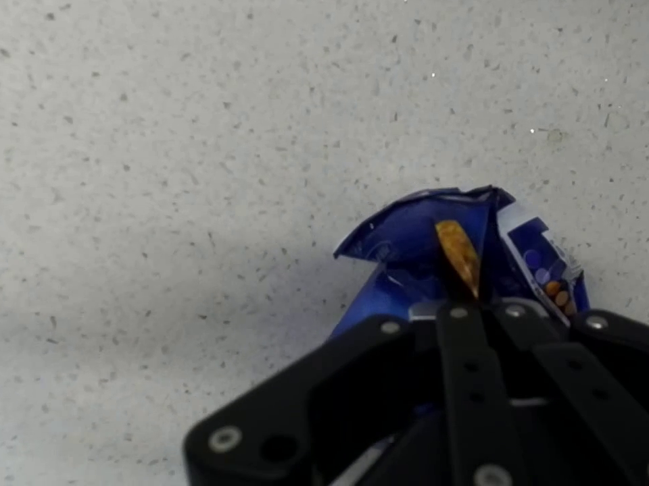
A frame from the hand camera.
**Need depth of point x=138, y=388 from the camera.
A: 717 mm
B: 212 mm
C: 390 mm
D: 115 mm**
B

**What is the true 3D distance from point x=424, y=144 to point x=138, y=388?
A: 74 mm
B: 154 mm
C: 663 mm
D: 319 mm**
B

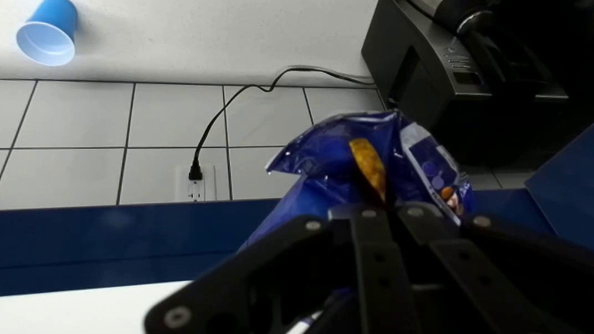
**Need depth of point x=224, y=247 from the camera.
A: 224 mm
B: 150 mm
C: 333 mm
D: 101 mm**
C

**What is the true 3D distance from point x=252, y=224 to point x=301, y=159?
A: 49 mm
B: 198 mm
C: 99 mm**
B

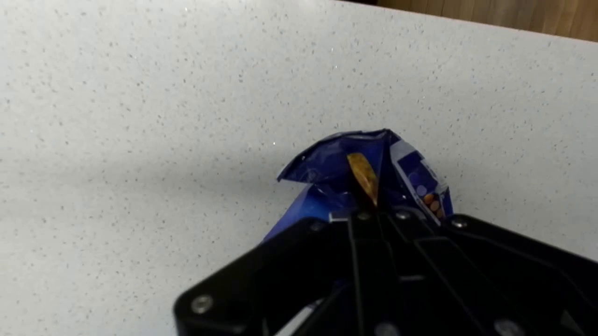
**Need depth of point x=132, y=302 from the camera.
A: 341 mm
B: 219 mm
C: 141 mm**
A

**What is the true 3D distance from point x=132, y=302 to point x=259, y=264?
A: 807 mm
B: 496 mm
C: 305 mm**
C

